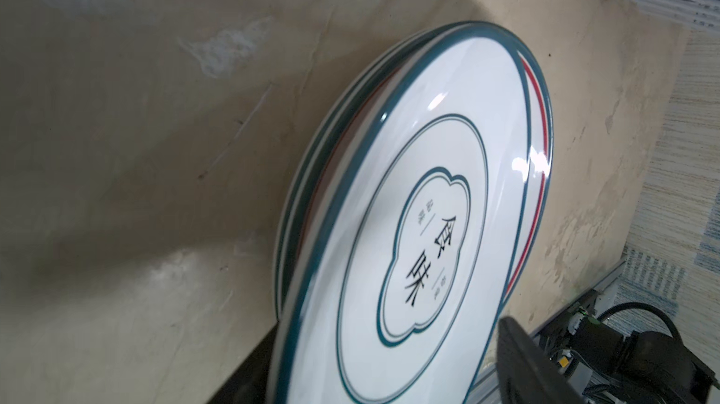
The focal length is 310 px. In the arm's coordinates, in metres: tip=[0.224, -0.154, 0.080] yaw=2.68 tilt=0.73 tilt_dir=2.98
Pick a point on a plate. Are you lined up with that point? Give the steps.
Plate: pixel (408, 262)
Where the gripper would land if it went straight down: (308, 245)
Gap right in the picture ≈ 0.044 m
Gap up in the picture ≈ -0.016 m
Picture right, in the arm's axes = (cos(yaw), sin(yaw)) = (cos(2.68), sin(2.68)) = (-0.895, 0.445)
Picture up, in the arm's axes = (-sin(yaw), cos(yaw)) = (-0.445, -0.895)
Move = gap right × picture right + gap up × picture up = 0.044 × (-0.895, 0.445) + (-0.016) × (-0.445, -0.895) = (-0.032, 0.034) m
Target = tip + move = (0.224, -0.154) + (-0.032, 0.034) = (0.192, -0.120) m
Length of the move = √((-0.032)² + 0.034²) = 0.047 m
Lined up (within 0.02 m)? 0.047 ≥ 0.02, so no
